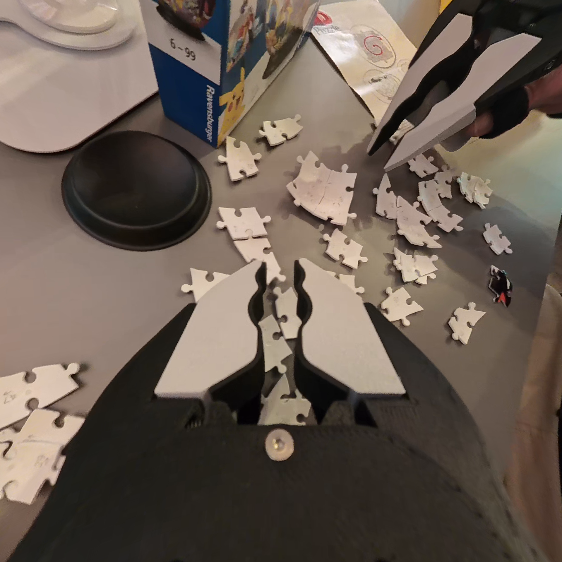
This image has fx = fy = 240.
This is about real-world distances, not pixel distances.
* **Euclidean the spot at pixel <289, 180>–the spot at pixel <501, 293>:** 23.5 centimeters.
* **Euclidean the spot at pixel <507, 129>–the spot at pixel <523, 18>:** 6.4 centimeters.
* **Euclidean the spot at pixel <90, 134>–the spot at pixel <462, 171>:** 35.7 centimeters.
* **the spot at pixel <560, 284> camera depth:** 137.0 centimeters.
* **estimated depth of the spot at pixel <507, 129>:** 18.6 centimeters.
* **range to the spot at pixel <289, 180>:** 20.2 centimeters.
